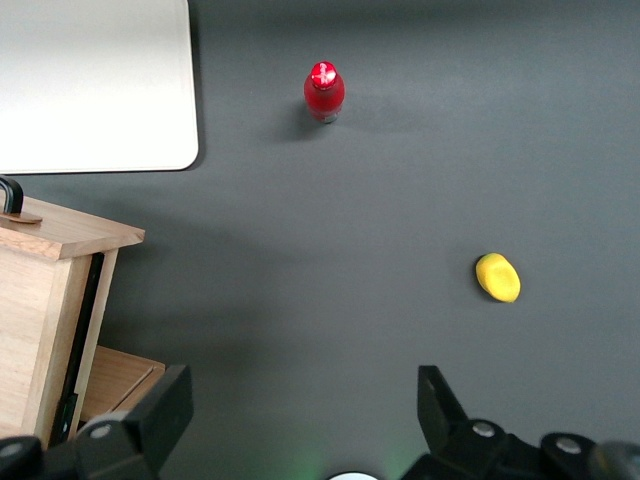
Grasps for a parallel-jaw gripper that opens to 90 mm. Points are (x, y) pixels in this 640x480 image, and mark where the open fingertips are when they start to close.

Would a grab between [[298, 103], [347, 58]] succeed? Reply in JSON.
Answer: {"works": true}

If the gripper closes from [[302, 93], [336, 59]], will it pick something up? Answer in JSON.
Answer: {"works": true}

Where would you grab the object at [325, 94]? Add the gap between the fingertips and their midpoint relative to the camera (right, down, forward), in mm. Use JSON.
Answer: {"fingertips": [[299, 89], [349, 87]], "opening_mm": 59, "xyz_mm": [-1, -179, 452]}

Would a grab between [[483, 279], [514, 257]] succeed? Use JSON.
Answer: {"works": false, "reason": "finger_hits_object"}

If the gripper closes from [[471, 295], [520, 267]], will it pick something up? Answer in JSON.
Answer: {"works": true}

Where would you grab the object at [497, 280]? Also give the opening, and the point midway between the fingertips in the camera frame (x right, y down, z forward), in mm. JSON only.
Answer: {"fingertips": [[471, 294], [516, 260]], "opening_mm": 89, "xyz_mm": [274, 60, 620]}

